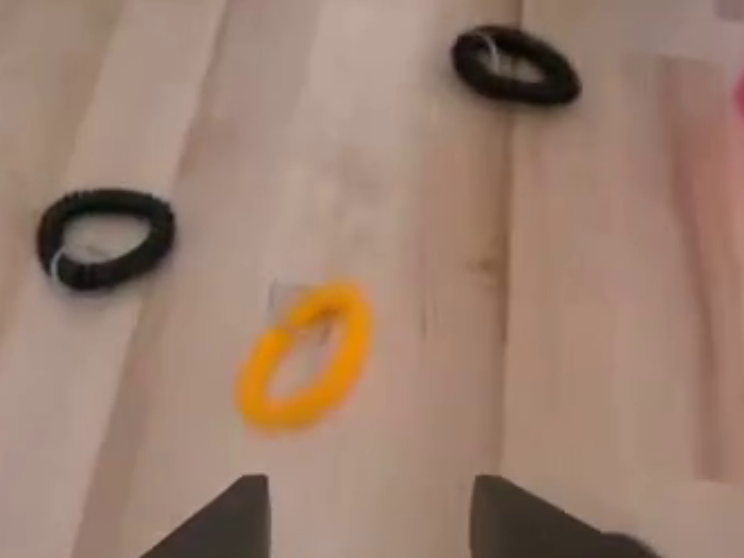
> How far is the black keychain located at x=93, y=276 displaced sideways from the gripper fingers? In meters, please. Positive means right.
-0.091
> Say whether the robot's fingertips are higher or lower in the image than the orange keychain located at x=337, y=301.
lower
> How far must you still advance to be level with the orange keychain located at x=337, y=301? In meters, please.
0.175
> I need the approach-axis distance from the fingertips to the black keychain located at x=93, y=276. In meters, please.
0.174
